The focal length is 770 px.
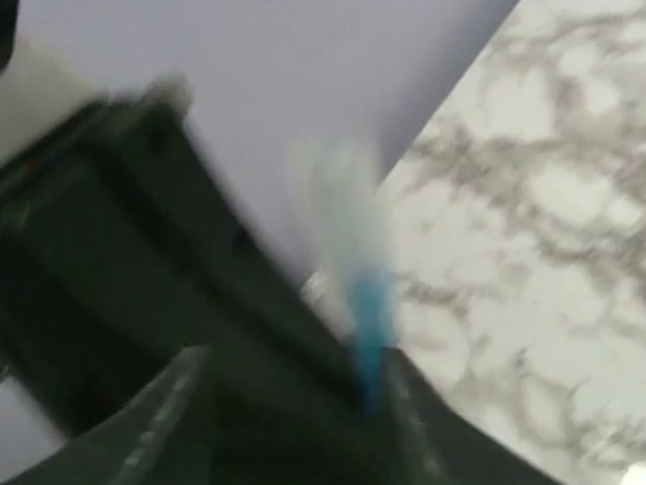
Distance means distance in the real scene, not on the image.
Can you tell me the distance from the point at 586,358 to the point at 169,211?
419 mm

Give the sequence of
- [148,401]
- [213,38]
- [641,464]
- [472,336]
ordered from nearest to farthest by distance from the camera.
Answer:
[148,401]
[641,464]
[472,336]
[213,38]

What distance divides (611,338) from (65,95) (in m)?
0.438

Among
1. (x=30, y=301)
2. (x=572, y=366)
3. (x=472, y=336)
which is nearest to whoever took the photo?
(x=30, y=301)

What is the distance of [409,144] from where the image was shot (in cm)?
78.4

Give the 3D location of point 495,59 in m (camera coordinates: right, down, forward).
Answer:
(0.169, -0.179, 0.760)

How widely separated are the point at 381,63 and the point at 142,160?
0.612m

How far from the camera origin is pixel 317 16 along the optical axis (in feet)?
2.315

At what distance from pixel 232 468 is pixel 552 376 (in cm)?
38.8

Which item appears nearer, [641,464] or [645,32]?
[641,464]

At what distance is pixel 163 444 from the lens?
98mm

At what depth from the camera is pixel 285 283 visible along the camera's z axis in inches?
7.51

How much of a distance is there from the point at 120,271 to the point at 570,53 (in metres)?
0.621

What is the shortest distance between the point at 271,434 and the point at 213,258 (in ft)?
0.146

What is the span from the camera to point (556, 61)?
2.321 feet

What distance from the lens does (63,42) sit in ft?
1.942

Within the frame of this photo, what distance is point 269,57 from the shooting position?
692 mm

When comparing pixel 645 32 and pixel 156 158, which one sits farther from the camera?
pixel 645 32

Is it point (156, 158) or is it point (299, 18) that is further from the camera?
point (299, 18)

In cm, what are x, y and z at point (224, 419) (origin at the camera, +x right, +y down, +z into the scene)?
(-2.4, 4.3, 18.5)

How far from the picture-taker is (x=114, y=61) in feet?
2.028

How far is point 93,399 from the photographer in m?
0.188

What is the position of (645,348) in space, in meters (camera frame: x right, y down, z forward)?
(0.213, 0.070, 0.505)
